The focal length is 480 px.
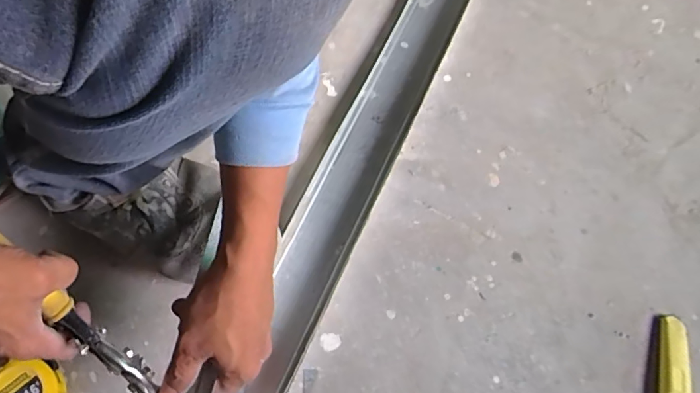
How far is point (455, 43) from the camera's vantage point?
28.84 inches

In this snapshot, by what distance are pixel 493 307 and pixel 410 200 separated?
0.503 ft

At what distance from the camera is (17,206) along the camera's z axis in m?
0.51

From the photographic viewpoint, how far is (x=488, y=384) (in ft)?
1.71

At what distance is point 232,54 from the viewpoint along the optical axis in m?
0.16

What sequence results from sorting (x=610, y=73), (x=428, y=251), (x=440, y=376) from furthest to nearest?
(x=610, y=73) → (x=428, y=251) → (x=440, y=376)

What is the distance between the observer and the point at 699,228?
66.5 centimetres

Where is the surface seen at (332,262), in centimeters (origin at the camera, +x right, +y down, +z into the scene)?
(-2.4, 7.7, 55.3)

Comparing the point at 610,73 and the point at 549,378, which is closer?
the point at 549,378

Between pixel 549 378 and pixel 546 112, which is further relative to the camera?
pixel 546 112

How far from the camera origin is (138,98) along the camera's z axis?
0.17 metres

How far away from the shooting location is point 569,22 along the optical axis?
79.9 centimetres

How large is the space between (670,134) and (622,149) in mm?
63

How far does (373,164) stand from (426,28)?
0.843 ft

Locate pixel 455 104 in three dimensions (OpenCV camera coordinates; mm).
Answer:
(133, -119, 676)

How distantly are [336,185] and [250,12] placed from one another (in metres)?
0.46

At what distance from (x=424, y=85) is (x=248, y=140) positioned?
0.41 m

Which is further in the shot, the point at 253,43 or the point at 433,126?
the point at 433,126

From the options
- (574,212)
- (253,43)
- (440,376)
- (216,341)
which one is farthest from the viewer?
(574,212)

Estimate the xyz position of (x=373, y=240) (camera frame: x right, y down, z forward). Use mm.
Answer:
(24, 53, 569)

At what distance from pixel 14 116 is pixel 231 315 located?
0.822 ft

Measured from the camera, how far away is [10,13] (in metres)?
0.12

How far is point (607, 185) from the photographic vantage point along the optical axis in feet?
2.17
